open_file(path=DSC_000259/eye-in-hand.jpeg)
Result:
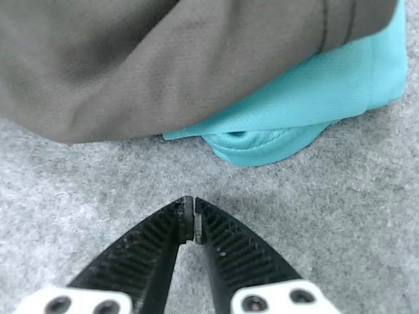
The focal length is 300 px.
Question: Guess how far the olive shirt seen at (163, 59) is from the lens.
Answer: 3.7 inches

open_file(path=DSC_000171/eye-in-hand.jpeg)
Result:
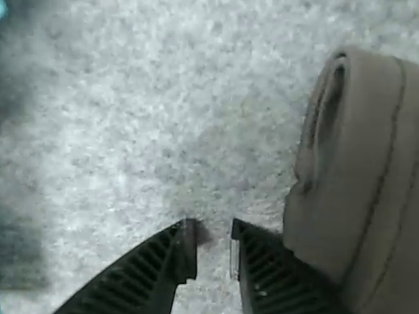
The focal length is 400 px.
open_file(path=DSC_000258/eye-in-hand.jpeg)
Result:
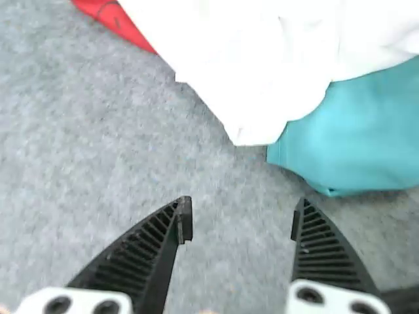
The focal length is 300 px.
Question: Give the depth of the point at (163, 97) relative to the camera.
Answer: 7.9 inches

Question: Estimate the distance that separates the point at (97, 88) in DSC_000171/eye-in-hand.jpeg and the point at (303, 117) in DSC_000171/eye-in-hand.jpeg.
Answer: 2.2 inches

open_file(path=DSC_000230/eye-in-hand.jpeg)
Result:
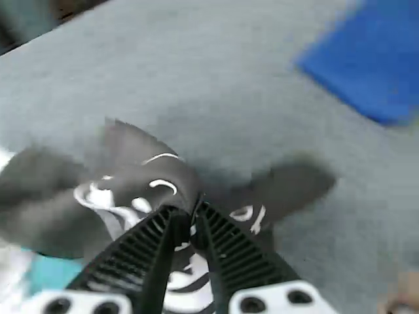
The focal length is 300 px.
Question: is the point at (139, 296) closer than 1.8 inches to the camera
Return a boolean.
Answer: False

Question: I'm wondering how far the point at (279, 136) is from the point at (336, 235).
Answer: 4.9 inches

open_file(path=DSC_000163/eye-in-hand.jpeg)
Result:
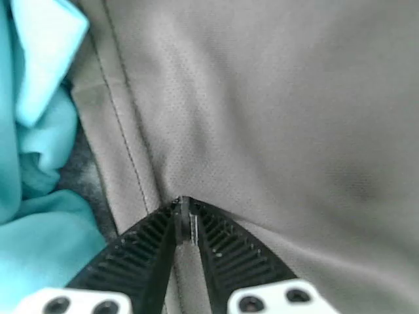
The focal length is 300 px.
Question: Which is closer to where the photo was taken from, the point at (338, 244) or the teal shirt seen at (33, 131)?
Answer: The teal shirt seen at (33, 131)

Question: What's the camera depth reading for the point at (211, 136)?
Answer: 4.5 inches

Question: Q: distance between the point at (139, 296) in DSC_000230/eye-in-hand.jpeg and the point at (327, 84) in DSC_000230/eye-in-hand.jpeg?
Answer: 13.8 inches

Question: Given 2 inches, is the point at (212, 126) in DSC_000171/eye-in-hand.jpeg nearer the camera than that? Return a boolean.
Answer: False

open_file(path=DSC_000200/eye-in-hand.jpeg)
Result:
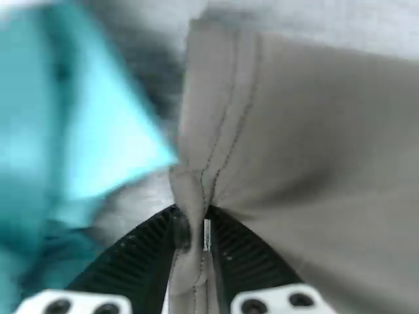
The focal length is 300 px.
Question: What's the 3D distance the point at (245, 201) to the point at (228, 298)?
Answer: 2.3 inches

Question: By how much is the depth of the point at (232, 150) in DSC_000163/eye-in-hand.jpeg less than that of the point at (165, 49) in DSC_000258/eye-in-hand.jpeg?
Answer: 2.8 inches

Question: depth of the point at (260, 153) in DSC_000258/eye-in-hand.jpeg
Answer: 8.0 inches

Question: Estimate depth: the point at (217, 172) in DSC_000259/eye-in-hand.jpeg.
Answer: 5.7 inches

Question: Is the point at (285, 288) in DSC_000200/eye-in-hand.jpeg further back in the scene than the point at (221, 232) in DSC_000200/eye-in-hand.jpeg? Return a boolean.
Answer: False

